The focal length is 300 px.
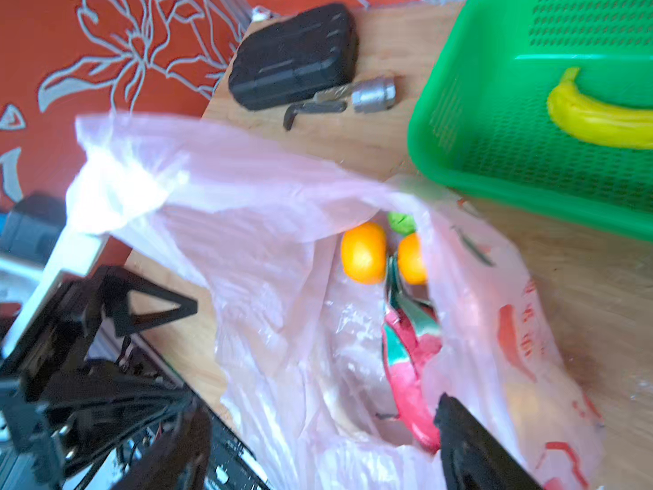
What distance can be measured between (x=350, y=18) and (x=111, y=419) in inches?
23.91

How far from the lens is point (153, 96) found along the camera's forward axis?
687mm

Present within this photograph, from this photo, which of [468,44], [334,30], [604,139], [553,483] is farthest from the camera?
[334,30]

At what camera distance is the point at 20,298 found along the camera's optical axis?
0.206 m

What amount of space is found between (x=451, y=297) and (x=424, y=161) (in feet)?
0.638

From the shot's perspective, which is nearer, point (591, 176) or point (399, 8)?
point (591, 176)

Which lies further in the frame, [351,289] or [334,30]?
[334,30]

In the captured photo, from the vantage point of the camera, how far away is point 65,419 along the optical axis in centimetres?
19.5

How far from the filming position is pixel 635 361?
10.78 inches

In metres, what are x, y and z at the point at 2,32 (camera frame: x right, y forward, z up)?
(-0.537, 0.496, 0.327)

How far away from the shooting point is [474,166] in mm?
395

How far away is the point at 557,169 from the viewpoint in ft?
1.142

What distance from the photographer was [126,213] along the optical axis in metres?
0.133

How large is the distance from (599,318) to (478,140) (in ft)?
0.770

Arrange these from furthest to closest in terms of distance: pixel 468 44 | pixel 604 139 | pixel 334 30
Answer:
pixel 334 30
pixel 468 44
pixel 604 139

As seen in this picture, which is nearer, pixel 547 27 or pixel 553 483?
pixel 553 483

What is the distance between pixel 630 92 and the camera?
34.0 cm

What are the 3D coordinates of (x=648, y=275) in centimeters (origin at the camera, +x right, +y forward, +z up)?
(30.8, 28.8, -2.7)

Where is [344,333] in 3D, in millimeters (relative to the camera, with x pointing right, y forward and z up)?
(24, 401, -109)

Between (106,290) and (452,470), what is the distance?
0.315m

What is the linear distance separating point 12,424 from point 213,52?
0.803 meters

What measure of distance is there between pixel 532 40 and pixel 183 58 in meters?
0.709

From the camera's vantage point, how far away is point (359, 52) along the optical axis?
1.844 ft
